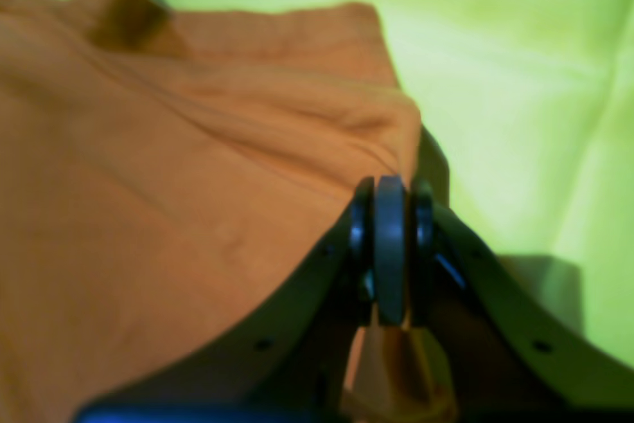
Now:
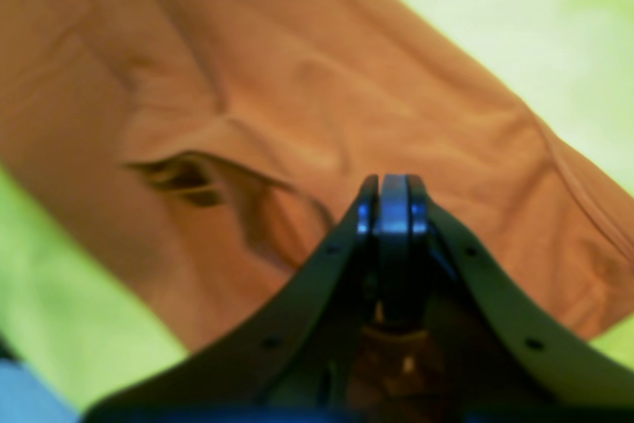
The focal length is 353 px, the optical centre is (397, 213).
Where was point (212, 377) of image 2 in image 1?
on the gripper
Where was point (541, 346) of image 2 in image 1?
on the gripper
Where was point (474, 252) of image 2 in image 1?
on the gripper
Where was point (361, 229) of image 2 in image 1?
on the gripper
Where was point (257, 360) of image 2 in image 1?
on the gripper
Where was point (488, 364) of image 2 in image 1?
on the gripper
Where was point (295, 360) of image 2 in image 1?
on the gripper
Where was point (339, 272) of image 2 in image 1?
on the gripper
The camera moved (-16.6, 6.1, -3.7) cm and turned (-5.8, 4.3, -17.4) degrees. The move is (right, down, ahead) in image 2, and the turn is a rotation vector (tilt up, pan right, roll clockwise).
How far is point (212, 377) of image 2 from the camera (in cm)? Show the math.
In image 1: it moves with the camera, so can't triangulate
Estimated depth ≈ 5.0 cm
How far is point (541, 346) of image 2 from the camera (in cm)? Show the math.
In image 1: it moves with the camera, so can't triangulate
Estimated depth ≈ 5.9 cm
